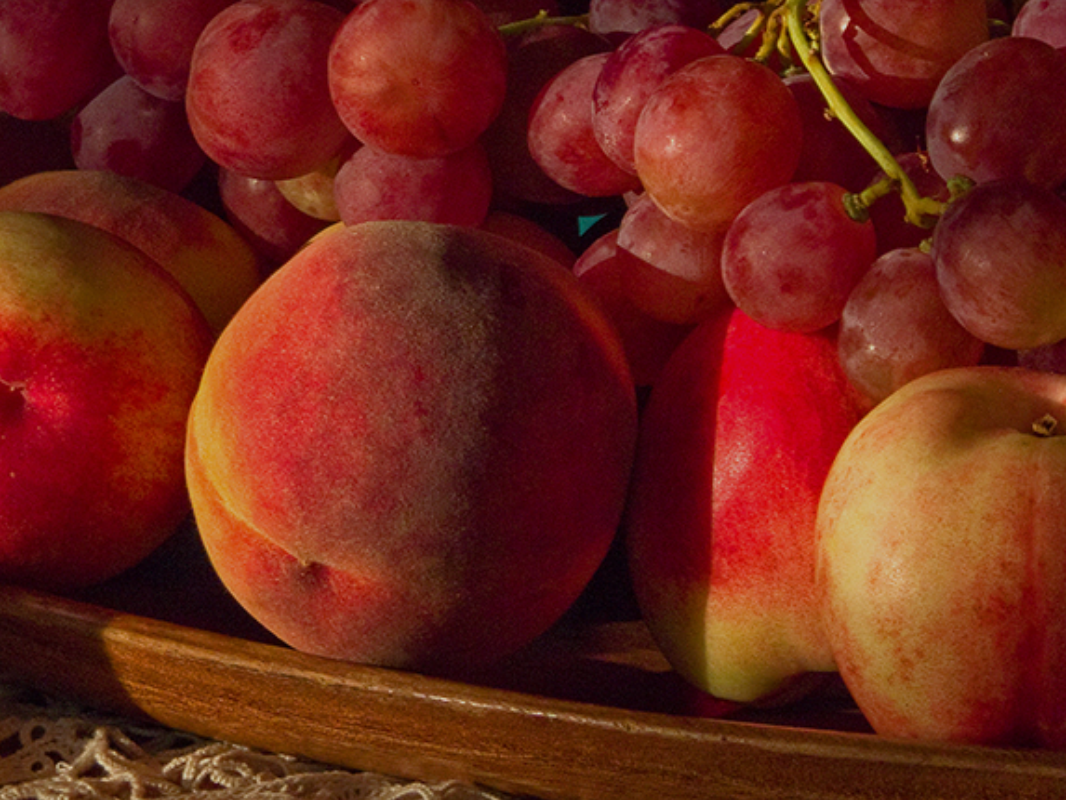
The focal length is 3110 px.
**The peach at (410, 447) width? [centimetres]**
around 7.1 cm

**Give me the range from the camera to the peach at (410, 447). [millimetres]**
around 495 mm

